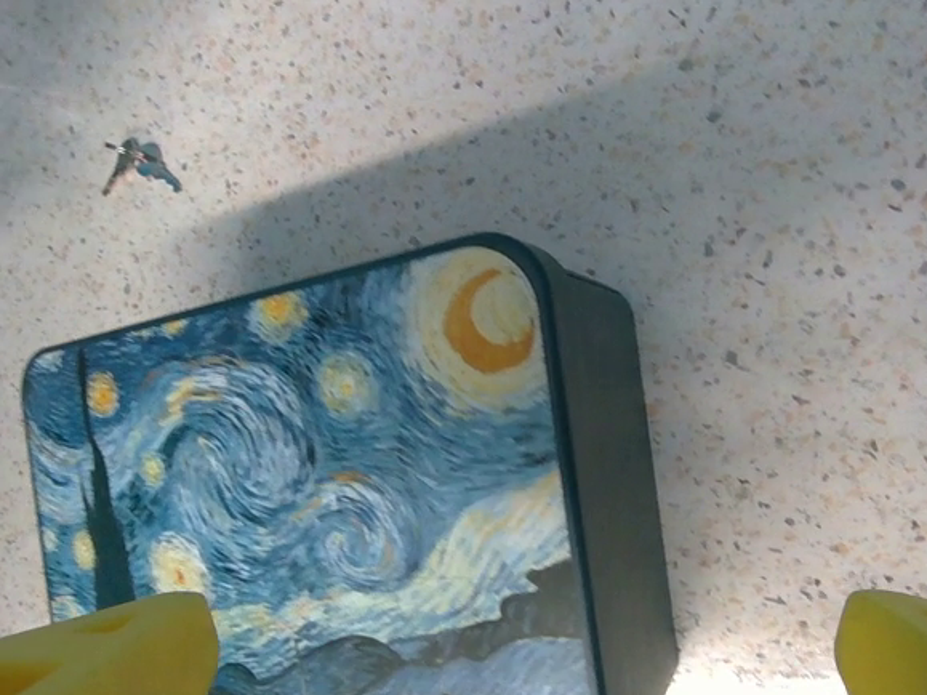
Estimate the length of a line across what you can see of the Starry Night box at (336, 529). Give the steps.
Real span ≈ 18.2 cm
Edges: (46, 567), (654, 488)
Span in pixels = √((654 − 46)² + (567 − 488)²) = 613 px
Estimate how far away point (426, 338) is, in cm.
12.8
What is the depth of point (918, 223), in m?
0.156
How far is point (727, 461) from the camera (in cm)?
17.7
